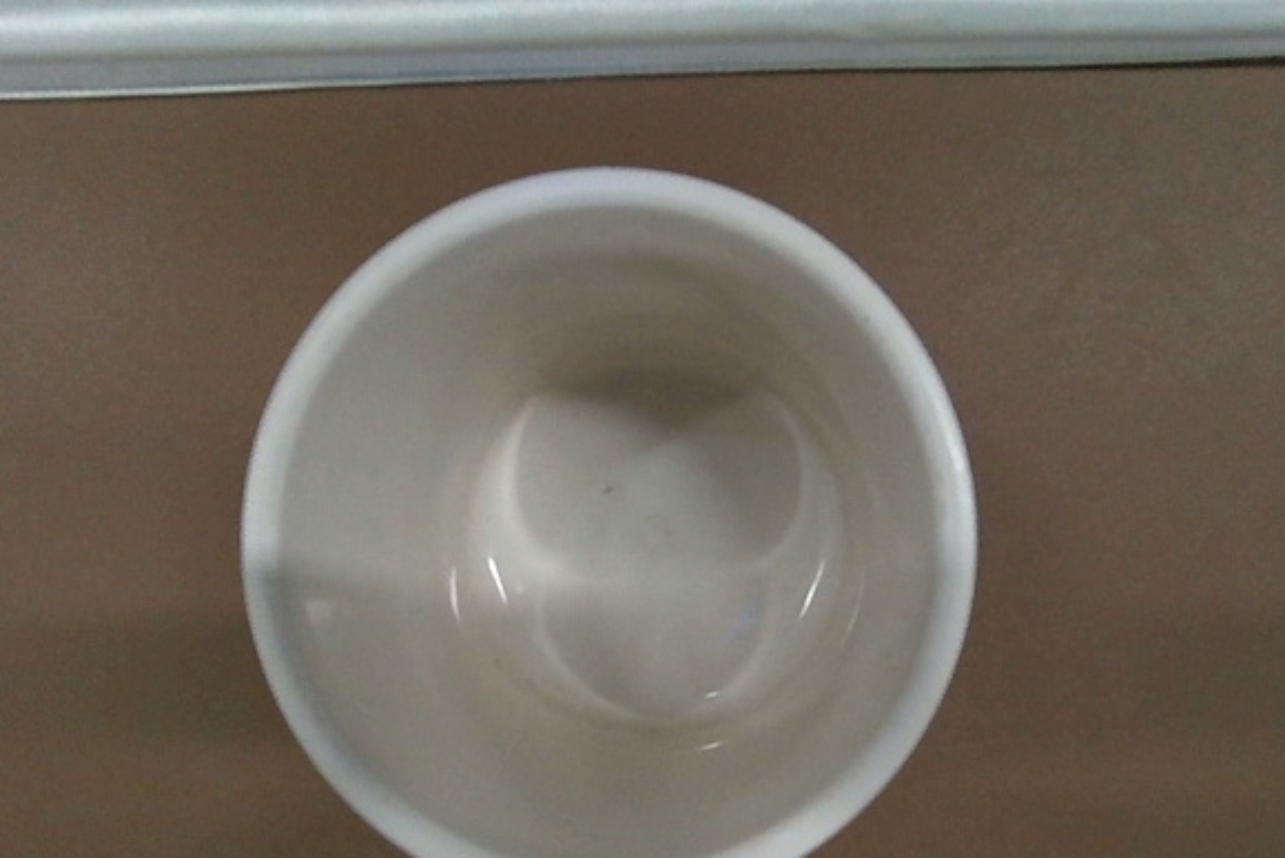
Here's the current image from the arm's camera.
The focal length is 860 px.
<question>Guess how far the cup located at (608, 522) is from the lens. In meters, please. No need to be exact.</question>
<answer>0.19m.</answer>
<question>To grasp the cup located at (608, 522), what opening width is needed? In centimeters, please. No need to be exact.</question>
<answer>10cm.</answer>
